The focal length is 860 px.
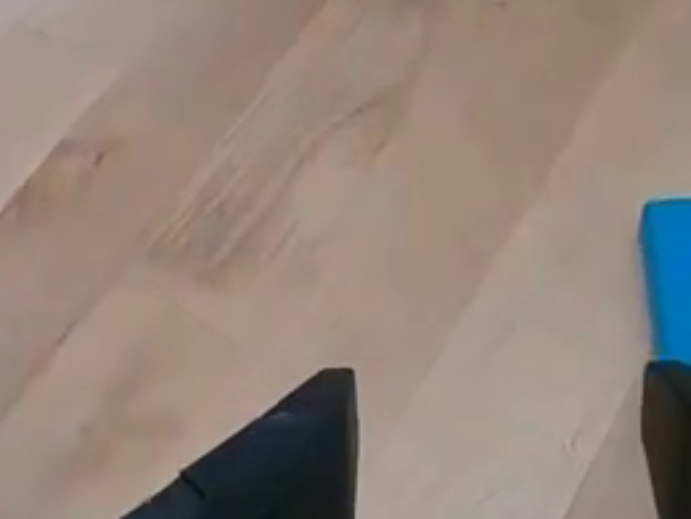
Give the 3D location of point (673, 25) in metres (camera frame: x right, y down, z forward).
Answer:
(0.102, -0.072, 0.259)

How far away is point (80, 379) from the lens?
0.237 meters

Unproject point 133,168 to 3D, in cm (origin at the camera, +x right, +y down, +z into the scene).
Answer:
(-6.4, -2.8, 26.7)

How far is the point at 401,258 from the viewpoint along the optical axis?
23.8 cm

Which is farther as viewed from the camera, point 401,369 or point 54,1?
point 54,1

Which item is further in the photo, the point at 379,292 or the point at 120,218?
the point at 120,218

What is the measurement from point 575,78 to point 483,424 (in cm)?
11.1

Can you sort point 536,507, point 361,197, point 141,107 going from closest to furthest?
point 536,507, point 361,197, point 141,107

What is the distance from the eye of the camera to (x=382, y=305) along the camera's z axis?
23.2cm

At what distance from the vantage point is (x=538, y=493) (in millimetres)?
203

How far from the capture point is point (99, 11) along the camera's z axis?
300 mm

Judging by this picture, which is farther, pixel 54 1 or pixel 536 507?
pixel 54 1

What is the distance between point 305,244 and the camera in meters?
0.245

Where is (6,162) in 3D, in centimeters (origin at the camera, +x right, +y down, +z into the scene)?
(-10.5, -3.0, 27.6)

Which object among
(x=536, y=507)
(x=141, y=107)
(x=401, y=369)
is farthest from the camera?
(x=141, y=107)

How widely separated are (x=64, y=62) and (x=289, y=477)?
0.249 metres

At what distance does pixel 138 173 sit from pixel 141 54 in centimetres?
4.7

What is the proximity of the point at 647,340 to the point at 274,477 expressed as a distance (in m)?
0.163

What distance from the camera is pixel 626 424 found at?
20.6cm

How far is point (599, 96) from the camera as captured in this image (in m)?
0.251

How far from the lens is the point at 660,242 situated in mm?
212

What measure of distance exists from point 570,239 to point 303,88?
97 millimetres
